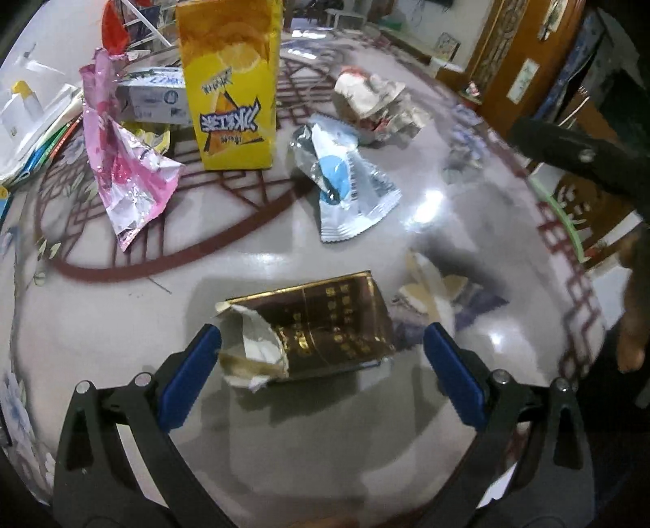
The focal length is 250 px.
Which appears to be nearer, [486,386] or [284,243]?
[486,386]

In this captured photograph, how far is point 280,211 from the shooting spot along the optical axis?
167 millimetres

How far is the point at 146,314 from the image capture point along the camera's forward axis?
4.80 inches

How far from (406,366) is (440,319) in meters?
0.04

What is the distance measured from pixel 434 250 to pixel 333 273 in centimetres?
7.7

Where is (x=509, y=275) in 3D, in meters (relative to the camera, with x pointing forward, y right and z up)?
(0.167, 0.155, -0.018)

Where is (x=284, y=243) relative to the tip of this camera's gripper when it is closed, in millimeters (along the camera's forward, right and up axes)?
(25, -24, 42)

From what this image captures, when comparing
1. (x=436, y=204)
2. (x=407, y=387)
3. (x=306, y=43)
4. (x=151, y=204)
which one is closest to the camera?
(x=407, y=387)

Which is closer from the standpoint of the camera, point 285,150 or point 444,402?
point 444,402

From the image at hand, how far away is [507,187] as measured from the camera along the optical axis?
224 millimetres

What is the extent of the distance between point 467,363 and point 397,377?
0.200ft

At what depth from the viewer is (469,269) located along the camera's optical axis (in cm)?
16.4

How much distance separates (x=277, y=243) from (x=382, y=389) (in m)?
0.11

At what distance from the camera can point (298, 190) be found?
17.7 centimetres

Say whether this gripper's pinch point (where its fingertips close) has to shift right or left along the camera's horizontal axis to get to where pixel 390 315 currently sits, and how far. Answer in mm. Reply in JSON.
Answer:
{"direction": "right", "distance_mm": 40}

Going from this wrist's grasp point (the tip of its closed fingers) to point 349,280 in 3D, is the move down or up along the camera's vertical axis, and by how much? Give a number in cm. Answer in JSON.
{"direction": "up", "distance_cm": 2.3}

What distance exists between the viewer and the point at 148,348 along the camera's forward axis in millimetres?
113

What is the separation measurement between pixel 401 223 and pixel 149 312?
0.591ft

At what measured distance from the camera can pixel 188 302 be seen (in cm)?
13.0

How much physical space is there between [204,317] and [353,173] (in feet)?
0.41

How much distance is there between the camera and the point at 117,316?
11.7 cm

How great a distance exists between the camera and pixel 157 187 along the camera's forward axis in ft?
0.47

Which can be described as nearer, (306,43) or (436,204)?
(436,204)

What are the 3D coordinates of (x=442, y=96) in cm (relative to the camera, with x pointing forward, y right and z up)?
(31.8, 19.7, 26.0)

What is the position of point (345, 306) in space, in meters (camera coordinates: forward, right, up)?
(0.119, 0.011, -0.025)

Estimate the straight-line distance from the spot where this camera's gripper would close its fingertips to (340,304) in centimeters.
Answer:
1.8

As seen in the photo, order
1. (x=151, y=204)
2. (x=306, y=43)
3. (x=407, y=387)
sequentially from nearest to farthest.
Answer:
(x=407, y=387) → (x=151, y=204) → (x=306, y=43)
